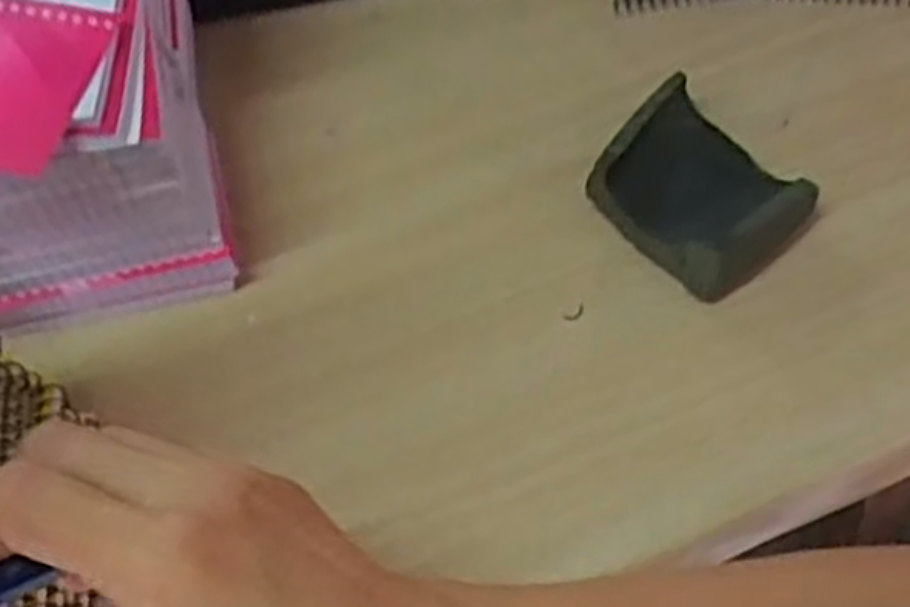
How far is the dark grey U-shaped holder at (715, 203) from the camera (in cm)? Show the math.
Endpoints: (619, 130), (776, 259)
Physical span ≈ 9.5 cm
Span in pixels = √((776 - 619)² + (259 - 130)²) = 203 px
Focal length ≈ 1060 px
Distance from the camera = focal length × physical span / span in pixels = 1060 × 9.5 / 203 = 49.6 cm
